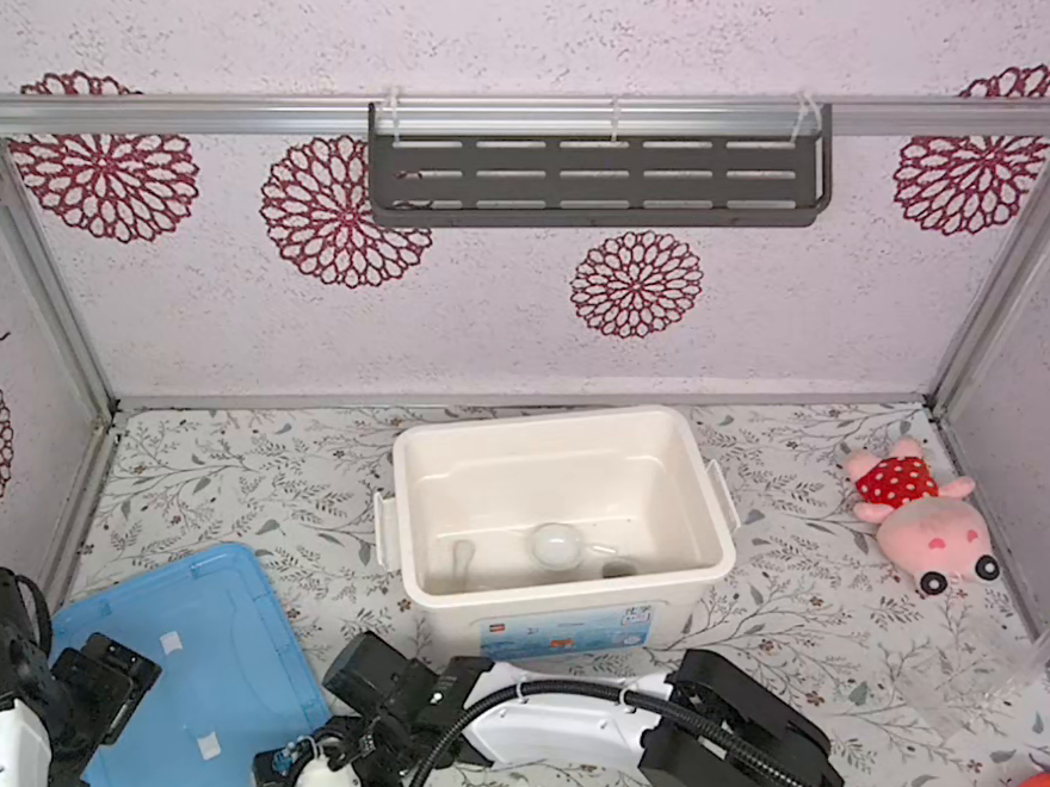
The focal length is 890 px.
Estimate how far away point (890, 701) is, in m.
0.959
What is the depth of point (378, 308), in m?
1.168
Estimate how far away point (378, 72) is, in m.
0.931
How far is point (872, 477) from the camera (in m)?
1.095
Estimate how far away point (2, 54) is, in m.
0.913
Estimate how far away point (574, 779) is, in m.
0.900
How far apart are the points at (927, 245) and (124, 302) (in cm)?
102.1
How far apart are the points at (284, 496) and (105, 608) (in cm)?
25.0
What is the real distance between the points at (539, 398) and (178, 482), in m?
0.503
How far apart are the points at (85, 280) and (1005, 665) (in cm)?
118.2
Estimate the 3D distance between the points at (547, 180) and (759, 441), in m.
0.474
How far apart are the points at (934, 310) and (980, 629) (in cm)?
43.3
